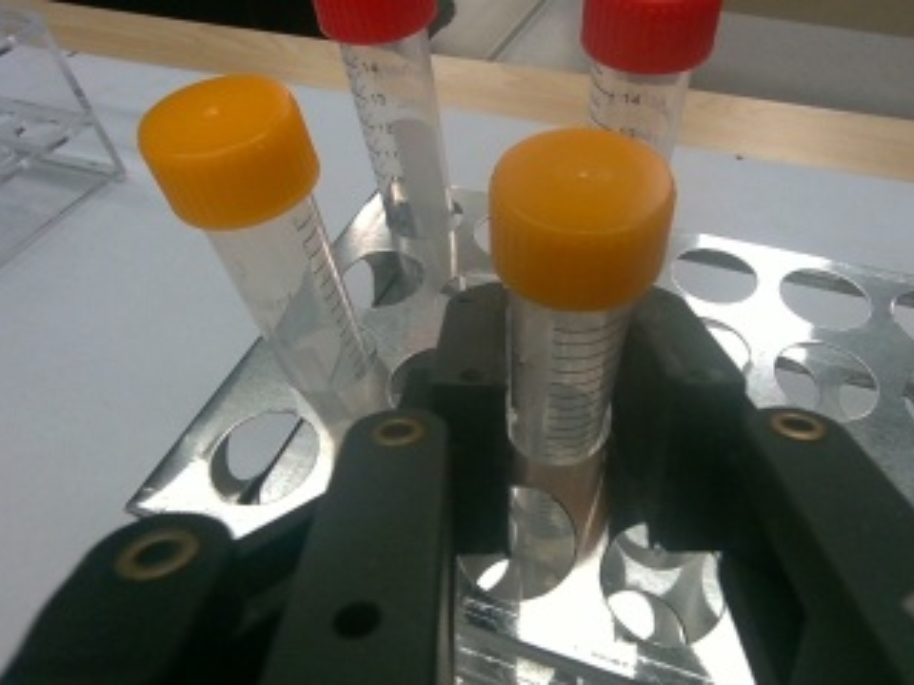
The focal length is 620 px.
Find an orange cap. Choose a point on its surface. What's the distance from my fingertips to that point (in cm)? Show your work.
Where the fingertips would meet: at (565, 378), depth ≈ 11.2 cm
Orange cap: at (224, 141), depth ≈ 7.7 cm
Ahead = object depth - fingertip depth = 7.7 - 11.2 = -3.5 cm
Right of the fingertips ≈ -4.5 cm
Down from the fingertips ≈ -3.2 cm
Total distance = √(ahead² + right² + down²) = √((-3.5)² + (-4.5)² + (-3.2)²) = 6.5 cm
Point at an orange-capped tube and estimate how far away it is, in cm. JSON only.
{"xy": [581, 198], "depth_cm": 6.0}
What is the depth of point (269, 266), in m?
0.092
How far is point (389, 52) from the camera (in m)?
0.110
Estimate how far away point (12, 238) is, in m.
0.257
